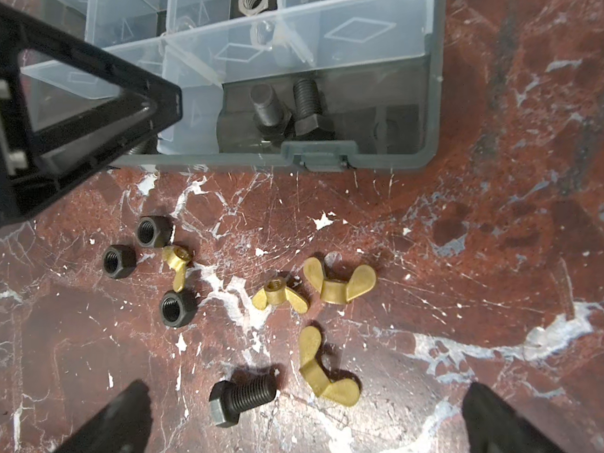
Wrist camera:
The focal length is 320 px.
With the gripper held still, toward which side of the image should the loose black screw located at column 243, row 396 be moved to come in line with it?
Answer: right
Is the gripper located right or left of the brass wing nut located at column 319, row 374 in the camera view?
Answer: left
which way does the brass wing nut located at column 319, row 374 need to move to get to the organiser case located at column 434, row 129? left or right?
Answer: right
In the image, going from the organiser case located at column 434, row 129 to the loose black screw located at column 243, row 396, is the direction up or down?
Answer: down
